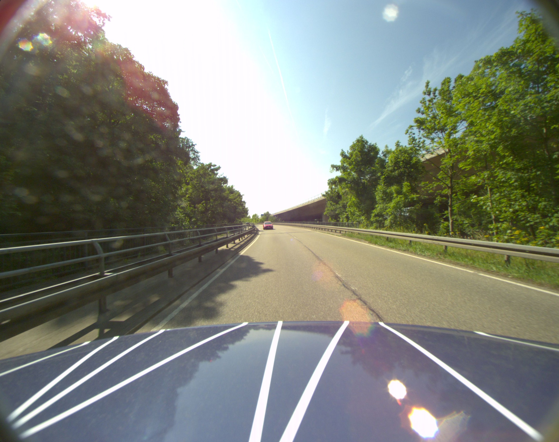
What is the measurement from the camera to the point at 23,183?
18.6m

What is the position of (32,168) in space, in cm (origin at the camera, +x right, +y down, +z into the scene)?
(-1146, -251, 908)

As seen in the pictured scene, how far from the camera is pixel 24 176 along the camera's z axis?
29.0 feet

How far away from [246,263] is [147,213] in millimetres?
11533

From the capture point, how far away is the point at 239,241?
597 inches

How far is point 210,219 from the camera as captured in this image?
28598 millimetres

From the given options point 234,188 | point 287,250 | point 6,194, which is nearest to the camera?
point 287,250

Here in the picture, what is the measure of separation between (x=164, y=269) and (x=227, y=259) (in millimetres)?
3868

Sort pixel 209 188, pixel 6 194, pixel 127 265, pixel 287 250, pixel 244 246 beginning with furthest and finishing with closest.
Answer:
pixel 209 188
pixel 6 194
pixel 244 246
pixel 287 250
pixel 127 265

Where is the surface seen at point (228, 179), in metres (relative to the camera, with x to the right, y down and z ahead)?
(-8.77, -7.49, 33.30)

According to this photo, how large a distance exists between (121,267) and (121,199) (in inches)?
334

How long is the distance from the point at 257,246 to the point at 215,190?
1882cm

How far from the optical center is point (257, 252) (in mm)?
10551

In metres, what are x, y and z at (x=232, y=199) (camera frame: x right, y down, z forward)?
(-8.42, -4.10, 34.08)

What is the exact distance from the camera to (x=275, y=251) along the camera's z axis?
10.8 m

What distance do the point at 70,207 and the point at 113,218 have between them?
3529 mm

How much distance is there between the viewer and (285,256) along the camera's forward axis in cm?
910

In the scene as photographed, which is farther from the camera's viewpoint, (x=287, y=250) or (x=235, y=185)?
(x=235, y=185)

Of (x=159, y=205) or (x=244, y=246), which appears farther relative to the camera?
(x=159, y=205)

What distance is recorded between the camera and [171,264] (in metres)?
4.71

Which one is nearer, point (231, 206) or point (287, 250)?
point (287, 250)

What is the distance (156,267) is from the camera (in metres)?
4.11

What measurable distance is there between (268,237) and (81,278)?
15.3 m
